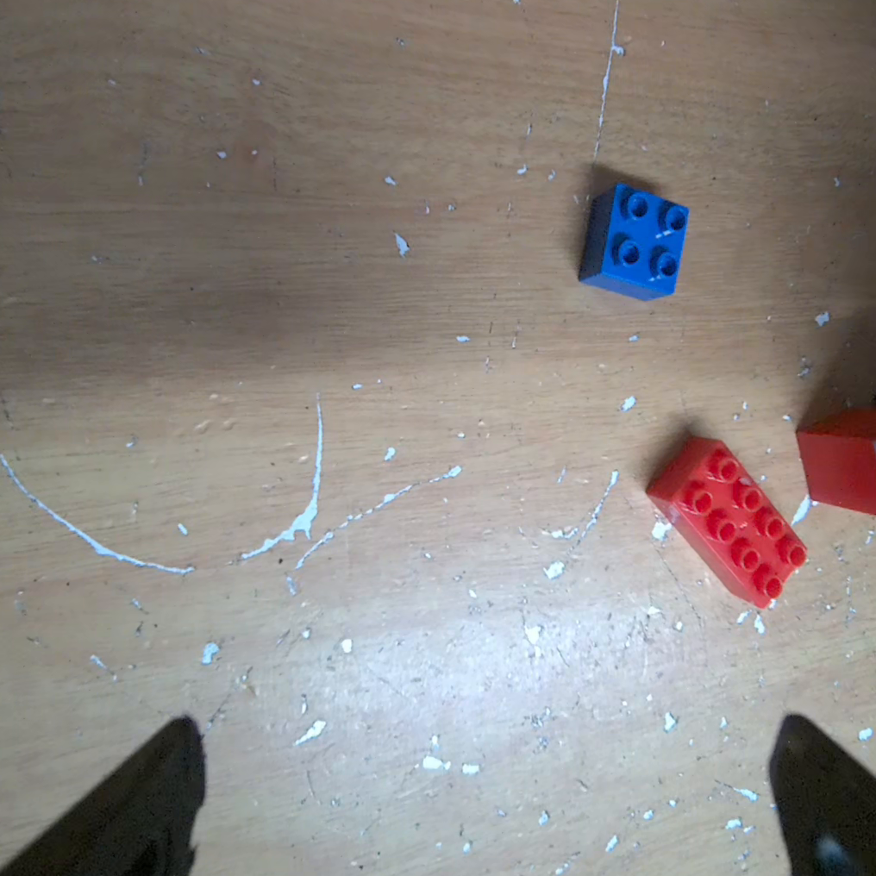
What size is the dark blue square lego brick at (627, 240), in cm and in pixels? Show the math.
Physical size ≈ 3.6 cm
Endpoints: (587, 232), (682, 252)
Apparent size = √((682 - 587)² + (252 - 232)²) = 97 px
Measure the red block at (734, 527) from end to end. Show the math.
Physical size ≈ 6.5 cm
Endpoints: (674, 458), (783, 582)
Apparent size = √((783 - 674)² + (582 - 458)²) = 165 px
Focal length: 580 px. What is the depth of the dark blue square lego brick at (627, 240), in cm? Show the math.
Depth = focal length · physical size / apparent size = 580 · 3.6 / 97 = 21.5 cm
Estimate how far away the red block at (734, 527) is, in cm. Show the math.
Depth = focal length · physical size / apparent size = 580 · 6.5 / 165 = 22.8 cm
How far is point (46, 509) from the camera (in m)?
0.19
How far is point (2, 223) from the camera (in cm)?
17.8
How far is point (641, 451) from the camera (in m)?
0.25
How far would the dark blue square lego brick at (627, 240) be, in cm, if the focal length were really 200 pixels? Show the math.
Depth = focal length · physical size / apparent size = 200 · 3.6 / 97 = 7.4 cm
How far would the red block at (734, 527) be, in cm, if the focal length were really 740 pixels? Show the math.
Depth = focal length · physical size / apparent size = 740 · 6.5 / 165 = 29.2 cm
